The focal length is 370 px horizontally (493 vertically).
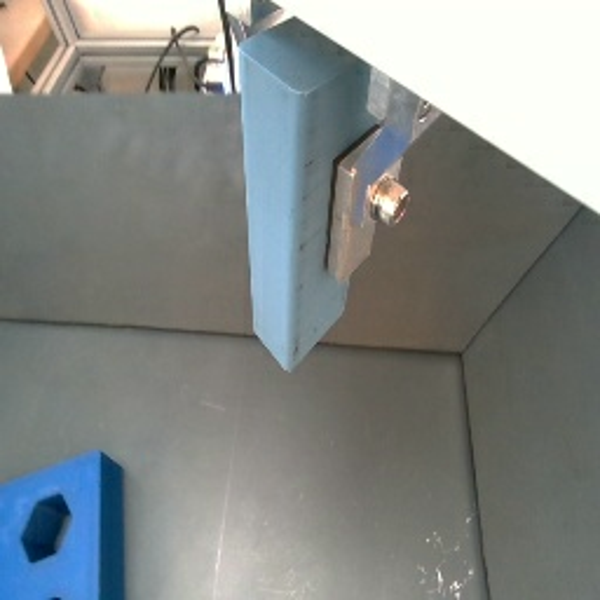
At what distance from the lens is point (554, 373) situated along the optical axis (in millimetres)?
337

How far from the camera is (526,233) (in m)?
0.379

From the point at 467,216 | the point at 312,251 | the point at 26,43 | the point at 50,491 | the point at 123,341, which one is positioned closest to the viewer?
the point at 312,251

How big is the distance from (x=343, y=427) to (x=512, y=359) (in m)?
0.181

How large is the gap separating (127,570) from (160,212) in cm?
28.4

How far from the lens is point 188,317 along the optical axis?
45.1 cm

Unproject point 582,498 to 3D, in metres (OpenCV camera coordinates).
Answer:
(0.234, 0.119, 0.295)

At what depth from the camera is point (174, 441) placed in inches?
15.88

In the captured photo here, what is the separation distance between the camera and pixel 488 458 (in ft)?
1.181

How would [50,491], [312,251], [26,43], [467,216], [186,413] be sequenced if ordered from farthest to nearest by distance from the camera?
[26,43] > [186,413] > [467,216] > [50,491] > [312,251]

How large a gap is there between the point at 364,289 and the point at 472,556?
223 millimetres

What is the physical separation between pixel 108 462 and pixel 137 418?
0.057m

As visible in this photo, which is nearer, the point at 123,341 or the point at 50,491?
the point at 50,491

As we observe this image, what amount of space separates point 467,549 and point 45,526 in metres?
0.404

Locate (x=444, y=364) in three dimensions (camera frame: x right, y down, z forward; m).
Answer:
(0.176, 0.054, 0.425)

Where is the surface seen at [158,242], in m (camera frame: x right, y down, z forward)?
(-0.159, -0.053, 0.433)

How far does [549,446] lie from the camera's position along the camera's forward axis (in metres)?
0.322

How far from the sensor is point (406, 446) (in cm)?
38.9

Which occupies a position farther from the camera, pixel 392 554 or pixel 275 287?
pixel 392 554

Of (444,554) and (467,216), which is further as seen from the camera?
(467,216)

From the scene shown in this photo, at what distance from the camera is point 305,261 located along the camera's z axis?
0.448 feet

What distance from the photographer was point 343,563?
0.346 meters

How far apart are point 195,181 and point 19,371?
0.285 m
